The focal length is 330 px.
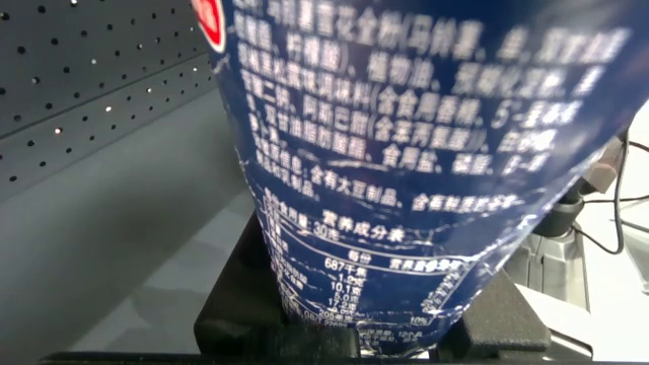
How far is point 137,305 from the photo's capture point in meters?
0.247

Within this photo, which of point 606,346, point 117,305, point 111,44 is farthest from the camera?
point 606,346

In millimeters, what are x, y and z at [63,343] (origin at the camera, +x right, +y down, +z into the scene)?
(-174, 104, 219)

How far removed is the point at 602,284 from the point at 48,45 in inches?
28.52

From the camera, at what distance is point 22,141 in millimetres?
283

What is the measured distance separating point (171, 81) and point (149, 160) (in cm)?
10.8

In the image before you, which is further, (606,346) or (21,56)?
(606,346)

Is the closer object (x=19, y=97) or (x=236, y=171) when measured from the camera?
(x=19, y=97)

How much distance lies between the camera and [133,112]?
368 millimetres

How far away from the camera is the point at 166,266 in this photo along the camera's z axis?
0.906 feet

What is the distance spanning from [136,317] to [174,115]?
0.846 ft

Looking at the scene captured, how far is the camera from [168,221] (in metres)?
0.306

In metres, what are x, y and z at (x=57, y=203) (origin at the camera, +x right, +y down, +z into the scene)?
(-0.239, 0.014, 0.294)

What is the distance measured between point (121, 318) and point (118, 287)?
2.8cm

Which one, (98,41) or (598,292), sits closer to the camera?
(98,41)

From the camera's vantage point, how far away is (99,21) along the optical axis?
0.962ft

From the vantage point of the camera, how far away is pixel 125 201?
1.020 feet

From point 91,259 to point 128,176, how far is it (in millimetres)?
95

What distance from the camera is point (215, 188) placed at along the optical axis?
1.140 ft

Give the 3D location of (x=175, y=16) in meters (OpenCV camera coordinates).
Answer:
(-0.162, -0.187, 0.360)

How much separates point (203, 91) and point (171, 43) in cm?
8.6

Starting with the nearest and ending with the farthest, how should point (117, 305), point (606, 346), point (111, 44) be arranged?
point (117, 305) < point (111, 44) < point (606, 346)

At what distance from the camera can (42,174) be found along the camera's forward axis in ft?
1.003
